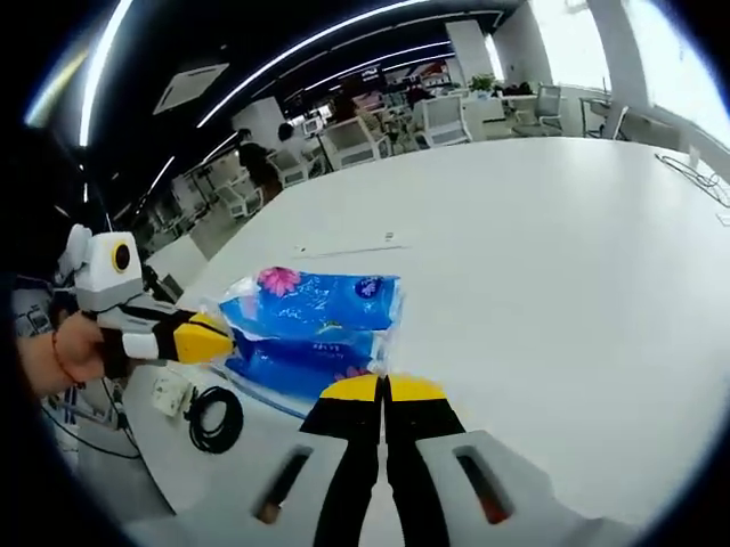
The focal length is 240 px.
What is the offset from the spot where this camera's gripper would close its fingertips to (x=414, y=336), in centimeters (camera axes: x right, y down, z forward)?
(3.0, 2.4, 12.9)

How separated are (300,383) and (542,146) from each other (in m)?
0.864

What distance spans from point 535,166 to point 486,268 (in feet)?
1.314

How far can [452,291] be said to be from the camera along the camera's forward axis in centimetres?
28.8

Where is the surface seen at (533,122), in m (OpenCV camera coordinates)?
(1.819, -1.676, 2.001)

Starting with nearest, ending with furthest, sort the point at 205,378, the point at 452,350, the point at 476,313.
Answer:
the point at 452,350, the point at 476,313, the point at 205,378

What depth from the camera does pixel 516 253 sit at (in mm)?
295

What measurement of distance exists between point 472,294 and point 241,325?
24.6 centimetres

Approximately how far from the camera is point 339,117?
6.436 ft

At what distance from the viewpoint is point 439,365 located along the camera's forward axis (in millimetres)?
220

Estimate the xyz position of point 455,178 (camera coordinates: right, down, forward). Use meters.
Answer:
(0.191, -0.214, 0.541)

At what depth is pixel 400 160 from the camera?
80.7cm

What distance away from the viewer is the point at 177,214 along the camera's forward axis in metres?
3.876

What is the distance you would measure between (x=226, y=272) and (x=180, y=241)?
1719 mm

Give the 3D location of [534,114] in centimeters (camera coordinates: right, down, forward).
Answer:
(183.3, -176.9, 194.5)

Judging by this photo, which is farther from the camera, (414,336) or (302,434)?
(414,336)

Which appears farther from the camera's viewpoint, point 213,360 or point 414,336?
point 414,336

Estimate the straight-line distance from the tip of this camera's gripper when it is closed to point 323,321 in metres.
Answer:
0.054

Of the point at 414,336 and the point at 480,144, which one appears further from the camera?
the point at 480,144

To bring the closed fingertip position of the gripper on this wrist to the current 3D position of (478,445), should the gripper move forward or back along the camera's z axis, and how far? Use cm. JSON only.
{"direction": "back", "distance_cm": 7.8}

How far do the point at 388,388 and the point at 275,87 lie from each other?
5763 mm

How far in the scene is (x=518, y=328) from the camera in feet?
0.706

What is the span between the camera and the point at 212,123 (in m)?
3.721

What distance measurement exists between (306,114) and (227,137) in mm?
2589

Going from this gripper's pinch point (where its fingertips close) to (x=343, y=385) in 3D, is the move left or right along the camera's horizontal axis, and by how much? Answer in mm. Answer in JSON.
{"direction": "left", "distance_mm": 26}

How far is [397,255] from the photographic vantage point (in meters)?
0.380

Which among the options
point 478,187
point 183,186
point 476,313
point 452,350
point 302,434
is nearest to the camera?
point 302,434
